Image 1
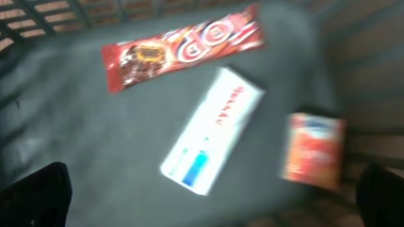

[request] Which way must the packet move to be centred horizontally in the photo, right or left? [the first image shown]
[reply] right
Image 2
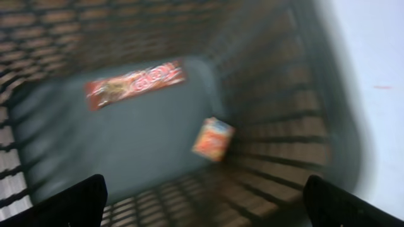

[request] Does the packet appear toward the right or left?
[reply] left
